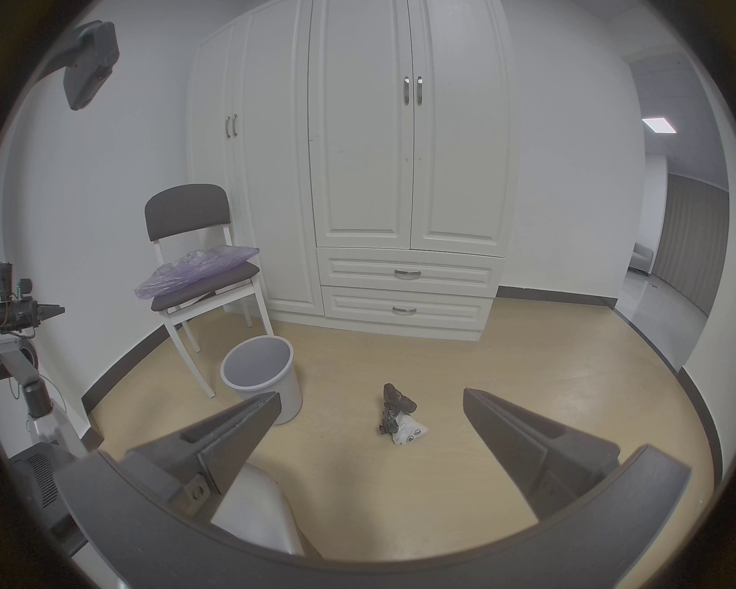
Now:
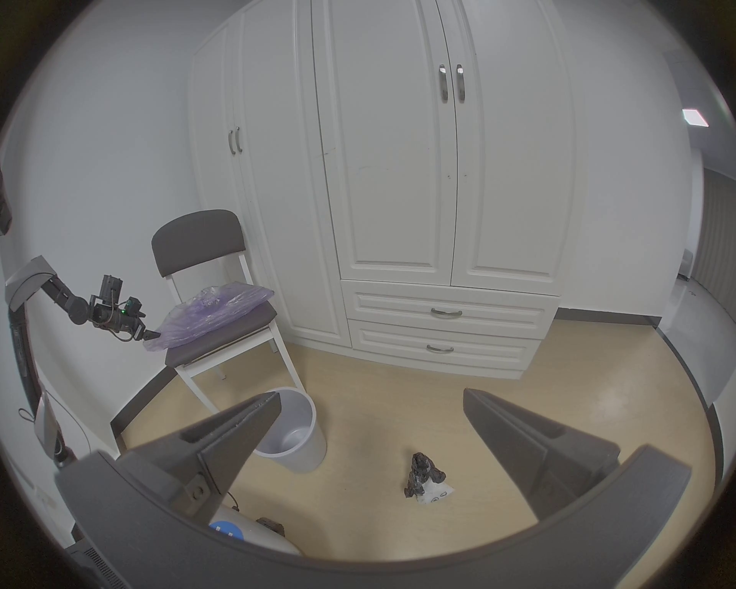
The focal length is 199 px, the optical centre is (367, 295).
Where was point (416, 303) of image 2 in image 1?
[382, 266]
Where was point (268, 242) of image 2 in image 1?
[252, 216]
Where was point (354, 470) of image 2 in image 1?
[329, 419]
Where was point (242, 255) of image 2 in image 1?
[226, 228]
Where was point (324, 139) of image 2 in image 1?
[311, 128]
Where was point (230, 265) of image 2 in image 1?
[213, 237]
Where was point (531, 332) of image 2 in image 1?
[482, 290]
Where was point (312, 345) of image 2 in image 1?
[287, 318]
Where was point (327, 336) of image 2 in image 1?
[302, 306]
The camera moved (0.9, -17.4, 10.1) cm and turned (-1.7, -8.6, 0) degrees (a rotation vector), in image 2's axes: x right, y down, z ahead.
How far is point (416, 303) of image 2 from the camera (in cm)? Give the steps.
Same point in image 1: (382, 266)
Lens distortion: small
With the camera's turn undone = (382, 266) rotated by (1.7, 8.6, 0) degrees = (413, 259)
Parallax in y = 259 - 303 = -44 px
Pixels from centre = 259 - 295 = -36 px
Depth = (focal length * move down - pixels from centre * move ahead) / parallax = (199 * (-17.4) - (-36) * 10.1) / (-44) = (-3462.6 - (-363.6)) / (-44) = -3099 / (-44) = 70.4 cm
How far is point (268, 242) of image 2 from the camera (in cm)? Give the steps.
Same point in image 1: (252, 216)
Lens distortion: too large to triangulate
Estimated depth: about 78.5 cm
